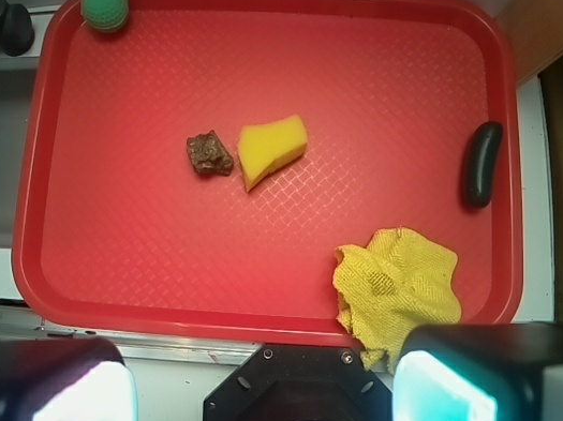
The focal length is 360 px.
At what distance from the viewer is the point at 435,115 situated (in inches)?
12.50

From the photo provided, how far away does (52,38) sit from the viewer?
0.309 m

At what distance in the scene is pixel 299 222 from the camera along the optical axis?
0.301 metres

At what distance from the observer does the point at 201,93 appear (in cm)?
31.4

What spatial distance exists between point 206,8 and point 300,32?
92 mm

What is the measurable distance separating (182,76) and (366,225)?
8.18 inches

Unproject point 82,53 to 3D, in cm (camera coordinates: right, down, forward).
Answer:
(-18.6, -15.0, 31.6)

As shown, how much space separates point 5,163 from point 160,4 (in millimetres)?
215

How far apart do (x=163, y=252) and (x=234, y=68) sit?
17.5 cm

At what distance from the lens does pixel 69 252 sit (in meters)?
0.287

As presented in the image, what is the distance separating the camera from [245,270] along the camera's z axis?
0.293 m

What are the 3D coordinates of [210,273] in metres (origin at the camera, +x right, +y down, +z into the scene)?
(-0.059, 0.053, 0.292)

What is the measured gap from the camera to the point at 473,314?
29.6 cm

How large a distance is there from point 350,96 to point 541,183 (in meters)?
0.184

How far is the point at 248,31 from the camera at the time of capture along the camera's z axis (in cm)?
32.6

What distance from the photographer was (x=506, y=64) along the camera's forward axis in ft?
1.015

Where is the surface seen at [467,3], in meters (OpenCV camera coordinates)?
(0.166, -0.185, 0.319)

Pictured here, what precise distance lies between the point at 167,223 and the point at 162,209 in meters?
0.013
